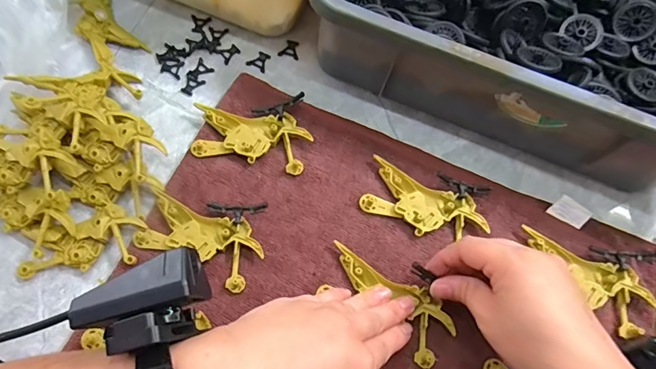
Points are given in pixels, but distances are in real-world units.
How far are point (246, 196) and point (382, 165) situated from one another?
0.120 m

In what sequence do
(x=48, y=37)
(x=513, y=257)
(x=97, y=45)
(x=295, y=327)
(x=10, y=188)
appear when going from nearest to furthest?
(x=295, y=327) → (x=513, y=257) → (x=10, y=188) → (x=48, y=37) → (x=97, y=45)

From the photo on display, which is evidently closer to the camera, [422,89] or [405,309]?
[405,309]

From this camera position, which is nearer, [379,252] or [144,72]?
[379,252]

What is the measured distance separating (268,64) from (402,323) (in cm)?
26.8

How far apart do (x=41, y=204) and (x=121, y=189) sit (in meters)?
0.060

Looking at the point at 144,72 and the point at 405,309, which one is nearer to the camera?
the point at 405,309

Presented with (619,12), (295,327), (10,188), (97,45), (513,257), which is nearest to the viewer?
(295,327)

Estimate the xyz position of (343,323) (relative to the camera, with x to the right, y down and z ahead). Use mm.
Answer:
(9, 84, 258)

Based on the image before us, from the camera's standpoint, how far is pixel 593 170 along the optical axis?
405 millimetres

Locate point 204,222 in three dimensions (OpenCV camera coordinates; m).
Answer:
(-0.101, 0.031, 0.338)

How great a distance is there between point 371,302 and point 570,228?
190 mm

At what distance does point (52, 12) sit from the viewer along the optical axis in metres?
0.355

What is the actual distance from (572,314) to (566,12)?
1.010 ft

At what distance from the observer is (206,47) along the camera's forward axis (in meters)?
0.414

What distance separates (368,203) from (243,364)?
0.189 meters

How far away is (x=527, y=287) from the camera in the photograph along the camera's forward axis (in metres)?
0.261

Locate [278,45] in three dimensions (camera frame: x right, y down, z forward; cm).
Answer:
(-5.2, -13.9, 42.9)

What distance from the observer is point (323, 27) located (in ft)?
1.287

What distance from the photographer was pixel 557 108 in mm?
351

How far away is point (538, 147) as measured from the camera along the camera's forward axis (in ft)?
1.299

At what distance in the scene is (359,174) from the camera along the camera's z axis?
1.243 ft

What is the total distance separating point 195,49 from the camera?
41.2 cm
